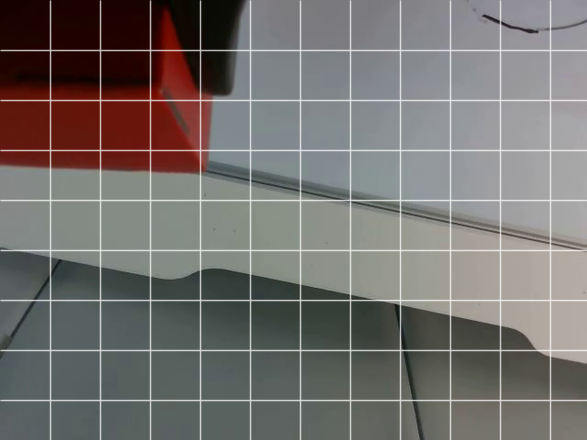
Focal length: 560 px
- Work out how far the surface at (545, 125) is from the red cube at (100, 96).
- 18.4 inches
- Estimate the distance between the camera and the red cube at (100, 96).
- 3.2 inches
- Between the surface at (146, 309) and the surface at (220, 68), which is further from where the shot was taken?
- the surface at (146, 309)
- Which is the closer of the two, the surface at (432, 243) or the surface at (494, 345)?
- the surface at (432, 243)
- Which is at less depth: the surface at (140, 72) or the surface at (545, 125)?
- the surface at (140, 72)
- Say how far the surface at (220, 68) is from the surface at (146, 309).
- 20.7 inches
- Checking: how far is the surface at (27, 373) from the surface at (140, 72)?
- 19.5 inches
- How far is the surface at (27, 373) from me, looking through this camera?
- 19.5 inches
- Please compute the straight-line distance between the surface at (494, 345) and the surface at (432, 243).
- 8.4 inches
